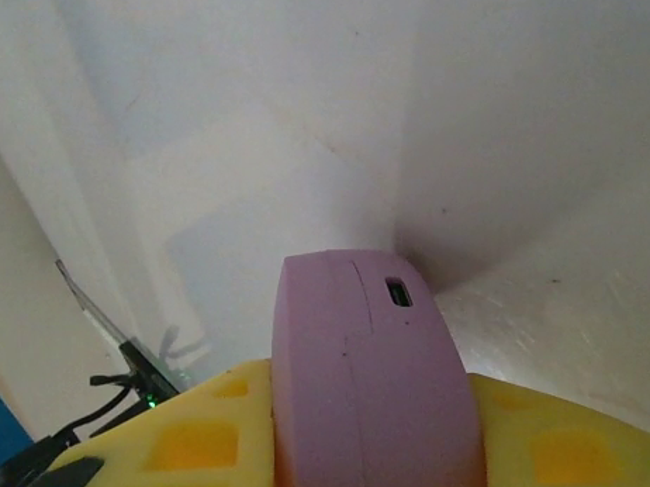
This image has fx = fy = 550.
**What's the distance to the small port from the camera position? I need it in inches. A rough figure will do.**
Maybe 3 inches.

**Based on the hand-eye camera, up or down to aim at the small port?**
Up, toward the small port.

